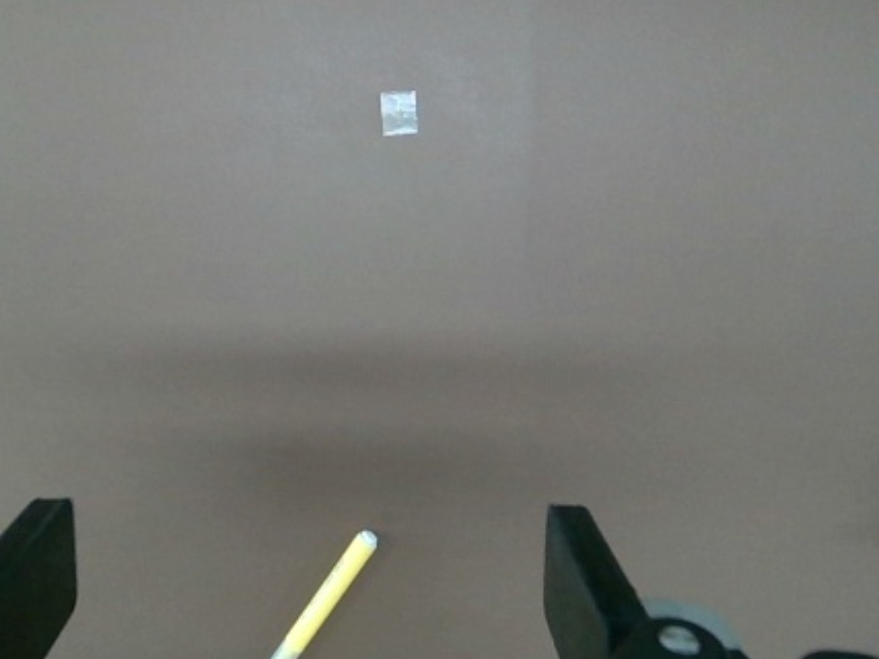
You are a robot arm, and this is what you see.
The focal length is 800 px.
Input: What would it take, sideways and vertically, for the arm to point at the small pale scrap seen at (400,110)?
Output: Right 3.6 centimetres and up 10.3 centimetres
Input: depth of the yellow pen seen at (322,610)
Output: Around 55.3 centimetres
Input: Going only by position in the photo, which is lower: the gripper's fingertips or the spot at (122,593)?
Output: The spot at (122,593)
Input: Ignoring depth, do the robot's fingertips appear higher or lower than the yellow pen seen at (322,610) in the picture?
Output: Higher
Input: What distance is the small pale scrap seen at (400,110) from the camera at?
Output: Around 55.1 centimetres
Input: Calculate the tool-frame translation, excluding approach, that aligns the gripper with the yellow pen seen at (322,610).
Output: Left 1.8 centimetres and down 24.4 centimetres
